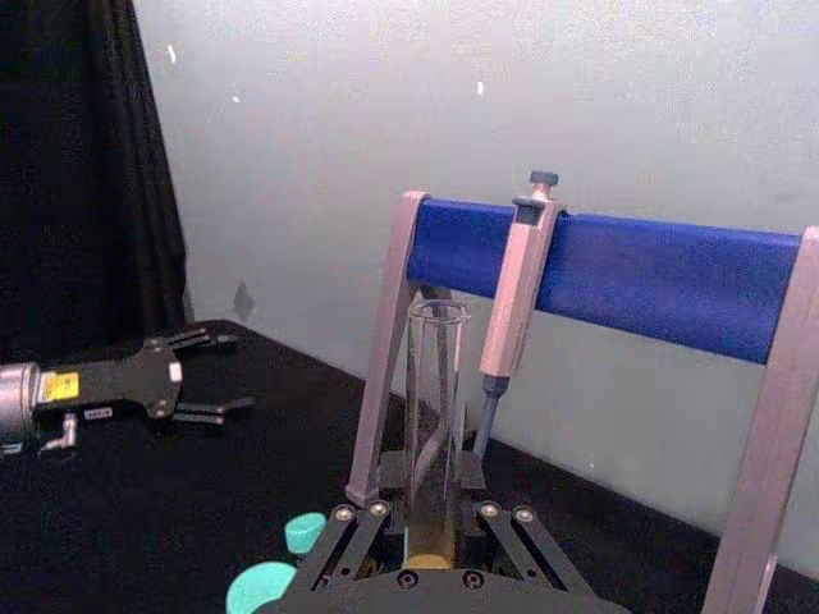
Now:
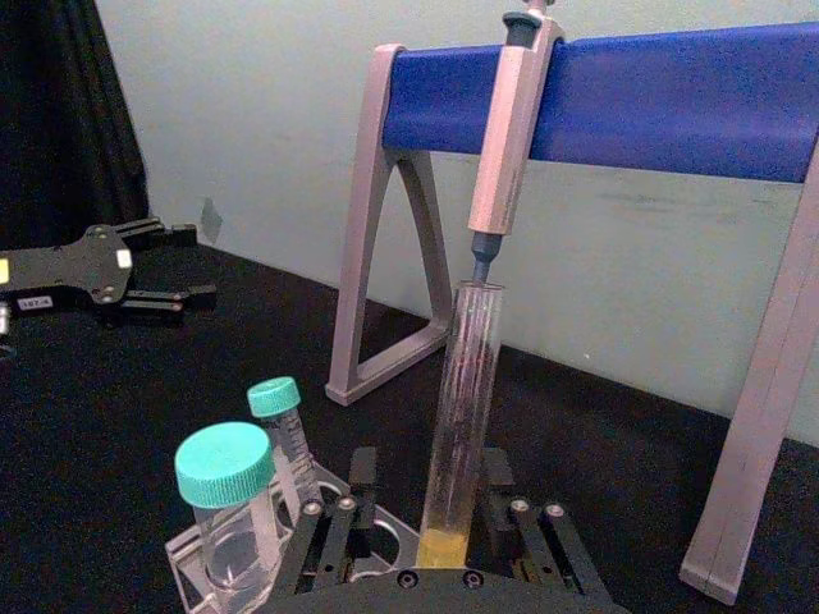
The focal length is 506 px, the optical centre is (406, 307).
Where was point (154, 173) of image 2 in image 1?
[193, 254]
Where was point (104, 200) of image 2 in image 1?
[148, 284]
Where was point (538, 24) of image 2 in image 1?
[542, 207]
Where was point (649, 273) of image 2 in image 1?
[649, 396]
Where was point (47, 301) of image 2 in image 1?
[108, 411]
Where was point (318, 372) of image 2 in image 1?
[339, 471]
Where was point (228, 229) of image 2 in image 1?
[259, 311]
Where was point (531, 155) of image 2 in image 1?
[537, 306]
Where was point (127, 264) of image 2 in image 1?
[178, 377]
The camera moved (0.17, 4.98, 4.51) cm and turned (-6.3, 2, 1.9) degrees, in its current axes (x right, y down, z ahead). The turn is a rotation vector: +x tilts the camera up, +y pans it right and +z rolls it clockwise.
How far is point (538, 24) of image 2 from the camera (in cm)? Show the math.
Same point in image 1: (542, 207)
Lens distortion: small
Without the rotation = (542, 207) rotated by (6.3, -2, -1.9) degrees = (522, 145)
Disparity in y = 145 - 24 = 121 px
Pixels from centre = 145 - 307 = -162 px
Depth = (focal length · move down - pixels from centre · move ahead) / disparity = (506 · 4.98 - (-162) · 4.51) / 121 = (2519.88 - (-730.62)) / 121 = 3250.5 / 121 = 26.9 cm
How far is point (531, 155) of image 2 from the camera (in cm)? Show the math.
Same point in image 1: (537, 306)
Lens distortion: small
Without the rotation = (537, 306) rotated by (6.3, -2, -1.9) degrees = (518, 246)
Disparity in y = 246 - 155 = 91 px
Pixels from centre = 246 - 307 = -61 px
Depth = (focal length · move down - pixels from centre · move ahead) / disparity = (506 · 4.98 - (-61) · 4.51) / 91 = (2519.88 - (-275.11)) / 91 = 2794.99 / 91 = 30.7 cm
